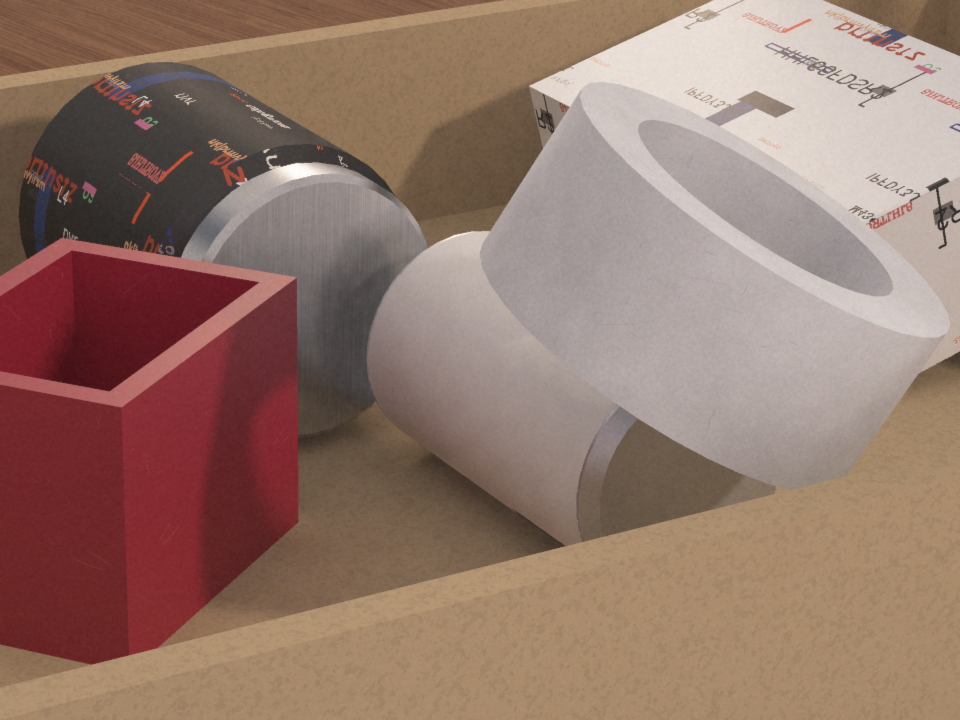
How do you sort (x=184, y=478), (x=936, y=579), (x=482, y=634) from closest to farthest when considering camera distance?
(x=482, y=634)
(x=936, y=579)
(x=184, y=478)

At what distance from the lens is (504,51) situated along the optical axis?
1.123 meters

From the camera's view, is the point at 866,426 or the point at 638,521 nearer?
the point at 866,426

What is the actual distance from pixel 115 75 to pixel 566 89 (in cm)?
16.7

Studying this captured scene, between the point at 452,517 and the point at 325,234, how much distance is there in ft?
0.297

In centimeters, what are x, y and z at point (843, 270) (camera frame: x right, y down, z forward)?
(9.4, -2.3, 82.7)

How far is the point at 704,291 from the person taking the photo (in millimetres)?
752

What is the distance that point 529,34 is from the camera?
3.693 ft

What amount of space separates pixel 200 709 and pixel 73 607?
0.153 meters

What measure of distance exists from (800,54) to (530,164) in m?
0.125

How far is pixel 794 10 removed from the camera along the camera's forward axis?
109.4cm

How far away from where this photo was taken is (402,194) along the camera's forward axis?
1121mm

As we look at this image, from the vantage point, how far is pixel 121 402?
787 mm

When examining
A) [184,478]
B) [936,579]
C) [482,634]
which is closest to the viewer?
[482,634]

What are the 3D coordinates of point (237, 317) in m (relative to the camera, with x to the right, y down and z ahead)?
(-0.064, -0.011, 0.841)

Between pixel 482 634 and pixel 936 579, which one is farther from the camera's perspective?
pixel 936 579

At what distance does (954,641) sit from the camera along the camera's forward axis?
777mm

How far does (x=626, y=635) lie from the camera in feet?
2.364

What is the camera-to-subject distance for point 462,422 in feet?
2.884

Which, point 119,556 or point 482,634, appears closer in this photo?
point 482,634

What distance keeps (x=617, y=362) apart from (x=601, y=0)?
39.8 cm

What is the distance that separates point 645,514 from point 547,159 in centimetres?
10.7

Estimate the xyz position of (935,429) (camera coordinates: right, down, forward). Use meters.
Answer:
(0.138, 0.021, 0.964)
